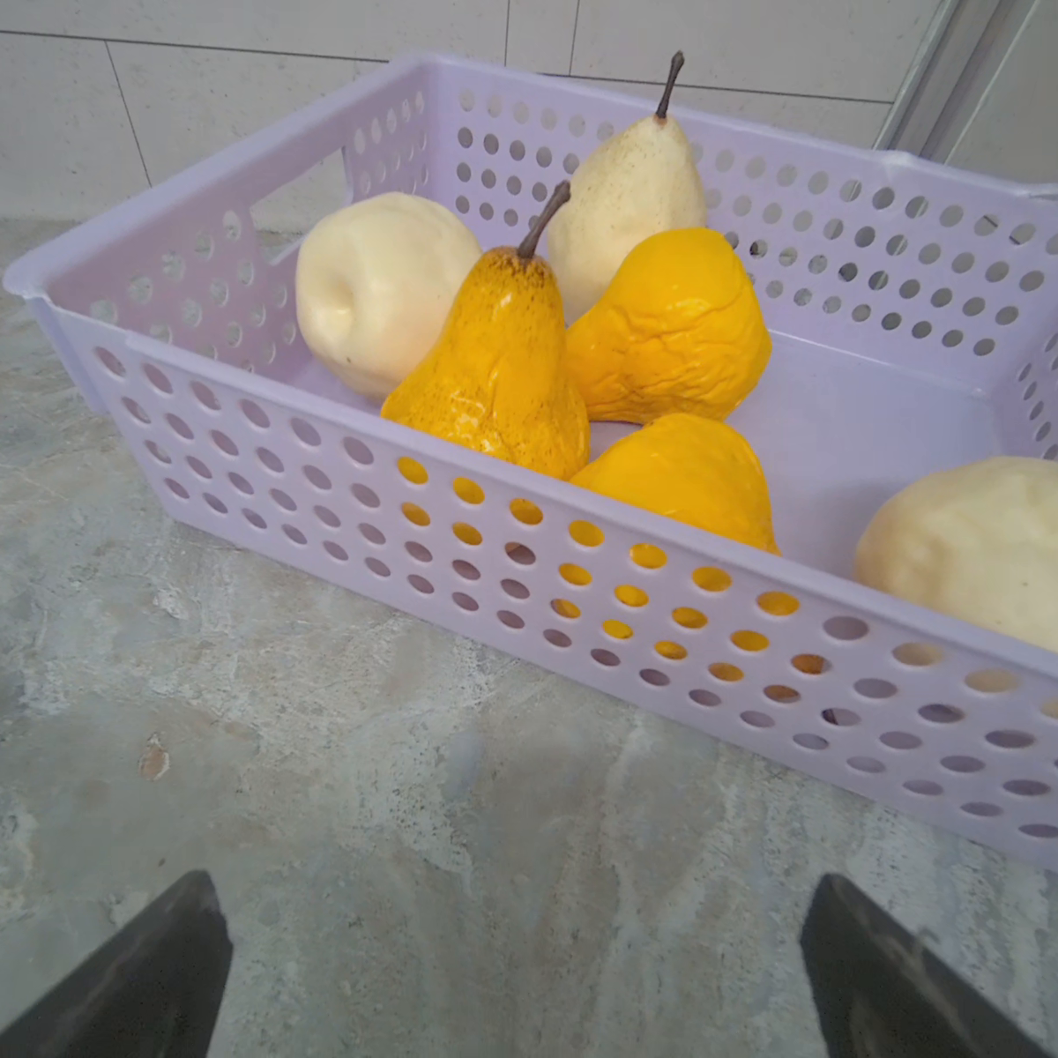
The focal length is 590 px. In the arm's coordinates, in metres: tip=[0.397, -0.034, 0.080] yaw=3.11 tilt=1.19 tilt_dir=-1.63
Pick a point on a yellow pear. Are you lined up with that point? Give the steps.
Yellow pear: at (490, 394)
Going straight down, the gripper lands at: (493, 976)
Error right in the picture ≈ -0.009 m
Error up in the picture ≈ 0.123 m
Picture right, in the arm's axes = (cos(yaw), sin(yaw)) = (cos(3.11), sin(3.11)) = (-1.000, 0.032)
Picture up, in the arm's axes = (-sin(yaw), cos(yaw)) = (-0.032, -1.000)
Move = error right × picture right + error up × picture up = -0.009 × (-1.000, 0.032) + 0.123 × (-0.032, -1.000) = (0.005, -0.123) m
Target = tip + move = (0.397, -0.034) + (0.005, -0.123) = (0.402, -0.157) m
Distance to move = √(0.005² + (-0.123)²) = 0.123 m
Lined up (within 0.02 m)? 0.123 ≥ 0.02, so no
